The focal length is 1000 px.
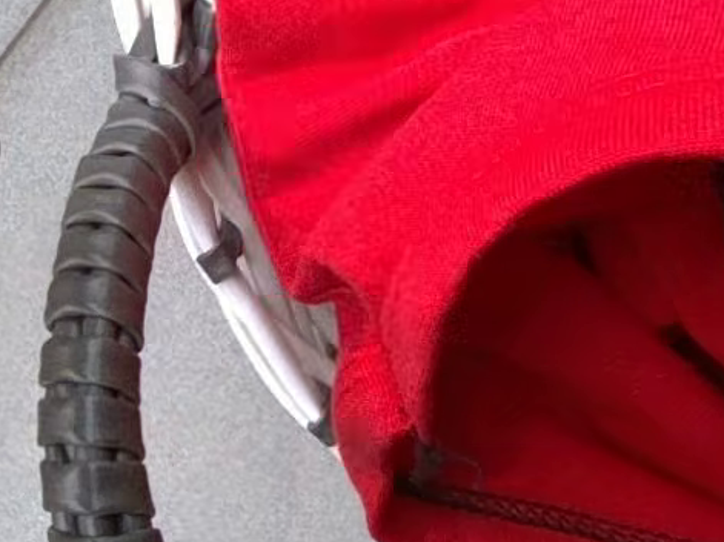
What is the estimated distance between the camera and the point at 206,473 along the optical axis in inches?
22.48

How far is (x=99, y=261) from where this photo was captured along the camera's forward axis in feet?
0.418

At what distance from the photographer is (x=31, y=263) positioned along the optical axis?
0.517 meters

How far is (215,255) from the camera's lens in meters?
0.169

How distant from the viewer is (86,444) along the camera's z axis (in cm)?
11.8

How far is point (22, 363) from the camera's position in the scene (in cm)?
53.5
